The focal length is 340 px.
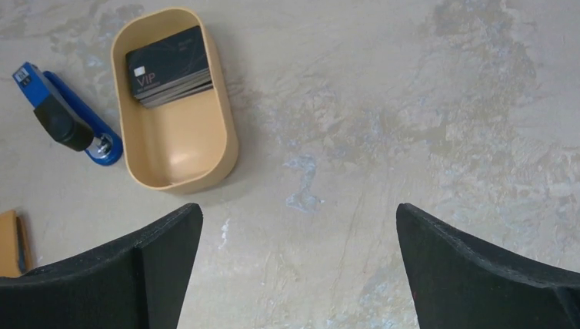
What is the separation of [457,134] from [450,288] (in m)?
0.254

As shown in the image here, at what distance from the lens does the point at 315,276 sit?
0.304m

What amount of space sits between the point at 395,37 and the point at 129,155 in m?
0.291

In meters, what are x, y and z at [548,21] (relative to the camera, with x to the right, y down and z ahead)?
(0.257, -0.142, 0.325)

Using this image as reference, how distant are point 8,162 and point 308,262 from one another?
0.365 meters

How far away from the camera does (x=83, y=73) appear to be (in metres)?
0.406

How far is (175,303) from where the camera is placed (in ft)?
0.391

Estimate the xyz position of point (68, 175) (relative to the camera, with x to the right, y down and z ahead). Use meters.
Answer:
(-0.245, 0.012, 0.376)

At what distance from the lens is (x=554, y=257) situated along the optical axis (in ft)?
0.897

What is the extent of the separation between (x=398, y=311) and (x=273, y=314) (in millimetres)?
113

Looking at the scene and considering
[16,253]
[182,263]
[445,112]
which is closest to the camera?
[182,263]

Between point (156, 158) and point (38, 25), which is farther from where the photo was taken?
point (38, 25)

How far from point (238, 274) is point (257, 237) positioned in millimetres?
39

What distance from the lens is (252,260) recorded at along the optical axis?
31.8 cm

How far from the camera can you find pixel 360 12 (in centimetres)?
36.3

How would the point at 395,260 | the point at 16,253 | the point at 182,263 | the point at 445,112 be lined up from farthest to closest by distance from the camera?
the point at 16,253, the point at 445,112, the point at 395,260, the point at 182,263

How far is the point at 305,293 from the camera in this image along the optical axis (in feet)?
0.991

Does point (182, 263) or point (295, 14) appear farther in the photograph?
point (295, 14)

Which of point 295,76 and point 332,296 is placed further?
point 295,76

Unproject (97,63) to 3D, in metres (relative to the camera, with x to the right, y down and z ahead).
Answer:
(-0.229, -0.120, 0.406)

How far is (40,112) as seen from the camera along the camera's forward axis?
334mm

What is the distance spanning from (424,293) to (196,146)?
28.6cm

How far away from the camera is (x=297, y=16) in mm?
374
